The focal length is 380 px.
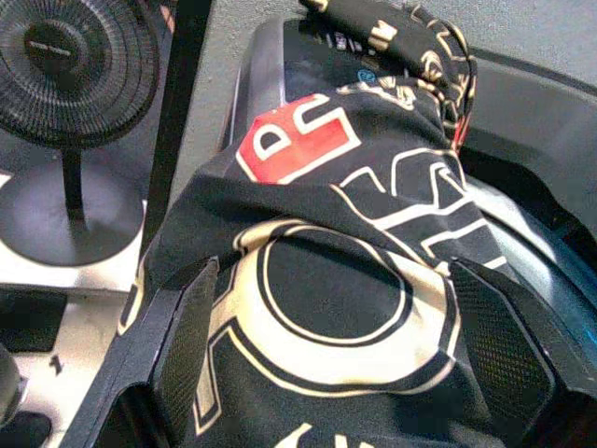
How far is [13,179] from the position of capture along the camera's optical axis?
0.81 metres

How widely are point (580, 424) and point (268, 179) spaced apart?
13.1 cm

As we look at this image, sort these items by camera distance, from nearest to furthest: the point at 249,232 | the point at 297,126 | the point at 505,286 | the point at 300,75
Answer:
the point at 505,286
the point at 249,232
the point at 297,126
the point at 300,75

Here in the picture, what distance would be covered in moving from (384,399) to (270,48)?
0.24 metres

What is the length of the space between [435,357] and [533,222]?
0.39 meters

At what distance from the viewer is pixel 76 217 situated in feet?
2.65

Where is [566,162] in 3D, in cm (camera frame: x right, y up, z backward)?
(28.1, 5.9, -39.3)

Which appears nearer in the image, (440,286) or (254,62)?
(440,286)

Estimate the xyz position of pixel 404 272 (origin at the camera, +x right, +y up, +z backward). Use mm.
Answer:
(35, -18, -125)

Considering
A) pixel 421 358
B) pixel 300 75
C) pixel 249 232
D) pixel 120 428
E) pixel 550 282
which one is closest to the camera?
pixel 120 428

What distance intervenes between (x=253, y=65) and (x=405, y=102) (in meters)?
0.13

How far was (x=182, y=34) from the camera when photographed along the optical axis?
1.519ft

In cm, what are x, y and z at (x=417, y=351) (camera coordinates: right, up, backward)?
(3.6, -4.0, -11.4)

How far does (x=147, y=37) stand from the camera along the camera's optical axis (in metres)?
0.57

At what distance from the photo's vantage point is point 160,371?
0.07 metres

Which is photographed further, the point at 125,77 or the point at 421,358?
the point at 125,77

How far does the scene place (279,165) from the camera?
17.1cm

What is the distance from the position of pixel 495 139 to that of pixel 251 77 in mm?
264

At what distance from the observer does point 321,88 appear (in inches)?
9.14

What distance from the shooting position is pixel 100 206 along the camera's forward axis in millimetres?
832

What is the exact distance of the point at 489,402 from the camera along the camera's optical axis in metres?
0.09

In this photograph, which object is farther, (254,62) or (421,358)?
(254,62)

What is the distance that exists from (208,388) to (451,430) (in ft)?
0.25
